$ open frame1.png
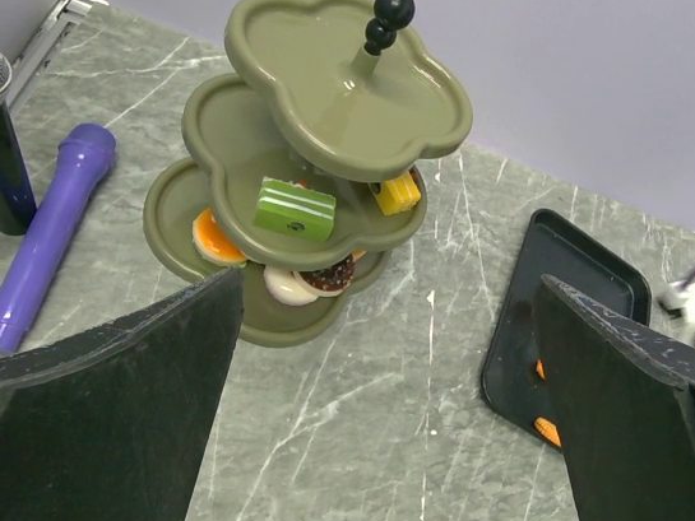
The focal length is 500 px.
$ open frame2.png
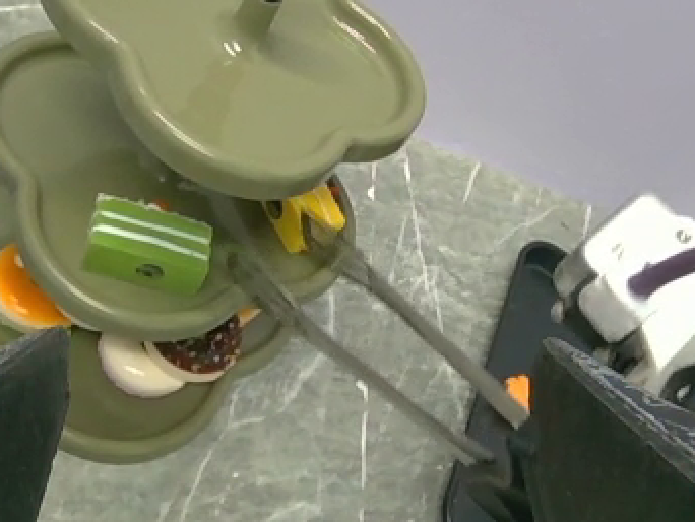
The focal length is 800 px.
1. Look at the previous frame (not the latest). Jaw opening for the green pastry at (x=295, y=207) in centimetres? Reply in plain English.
For the green pastry at (x=295, y=207), the width is 4 cm.
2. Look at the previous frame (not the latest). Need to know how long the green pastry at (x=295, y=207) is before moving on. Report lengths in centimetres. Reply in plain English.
A ruler laid along the green pastry at (x=295, y=207) would read about 7 cm.
